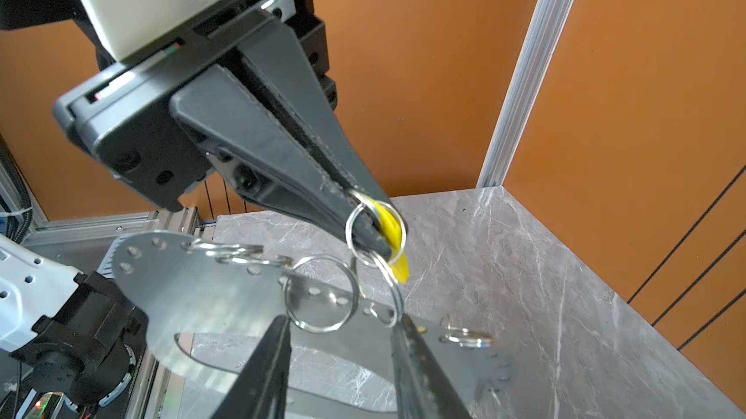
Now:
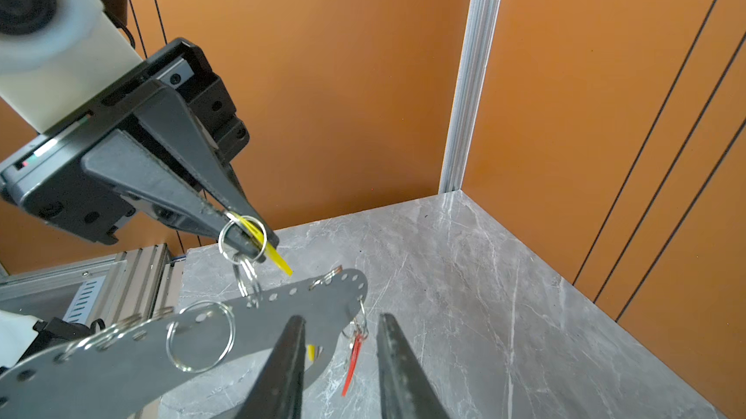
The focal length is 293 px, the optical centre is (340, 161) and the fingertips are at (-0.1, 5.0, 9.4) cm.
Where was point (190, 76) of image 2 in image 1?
[292, 14]
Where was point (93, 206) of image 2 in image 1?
[169, 162]
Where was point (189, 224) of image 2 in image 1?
[282, 200]
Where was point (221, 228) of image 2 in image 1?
[348, 213]
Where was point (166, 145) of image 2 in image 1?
[278, 94]
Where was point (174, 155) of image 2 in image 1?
[287, 108]
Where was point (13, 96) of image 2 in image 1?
out of view
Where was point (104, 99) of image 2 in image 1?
[195, 27]
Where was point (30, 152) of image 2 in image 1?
[105, 83]
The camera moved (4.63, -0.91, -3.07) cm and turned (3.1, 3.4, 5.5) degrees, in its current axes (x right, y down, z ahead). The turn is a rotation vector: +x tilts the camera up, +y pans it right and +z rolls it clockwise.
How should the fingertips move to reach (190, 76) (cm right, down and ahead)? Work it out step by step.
Match in image 1: (292, 14)
Lens distortion: small
With the camera's turn undone = (292, 14) rotated by (-3.1, -3.4, -5.5) degrees = (262, 38)
Parallax in x = 262 - 190 = 72 px
Pixels from centre = 262 - 340 = -78 px
Depth = (focal length × move right - pixels from centre × move ahead) / parallax = (293 × 4.63 - (-78) × (-3.07)) / 72 = (1356.59 - 239.46) / 72 = 1117.13 / 72 = 15.5 cm
Right of the camera ≈ -7.9 cm
Down from the camera ≈ -4.3 cm
From the fingertips = (right, down, depth) - fingertips = (-7.9, -4.3, 15.5) - (-0.1, 5.0, 9.4) = (-7.8, -9.3, 6.1) cm
Between the fingers? no
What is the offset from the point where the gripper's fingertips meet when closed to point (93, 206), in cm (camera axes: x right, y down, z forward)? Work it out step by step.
Match in image 1: (169, 162)
Lens distortion: small
With the camera's turn undone = (169, 162) rotated by (-3.1, -3.4, -5.5) degrees = (146, 196)
Parallax in x = 146 - 93 = 53 px
Pixels from centre = 146 - 340 = -194 px
Depth = (focal length × move right - pixels from centre × move ahead) / parallax = (293 × 4.63 - (-194) × (-3.07)) / 53 = (1356.59 - 595.58) / 53 = 761.01 / 53 = 14.4 cm
Right of the camera = (x - centre x) × depth / focal length = (93 - 340) × 14.4 / 293 = -12.1 cm
Down from the camera = (y - centre y) × depth / focal length = (206 - 161) × 14.4 / 293 = 2.2 cm
From the fingertips = (right, down, depth) - fingertips = (-12.1, 2.2, 14.4) - (-0.1, 5.0, 9.4) = (-12.0, -2.8, 5.0) cm
Between the fingers? no
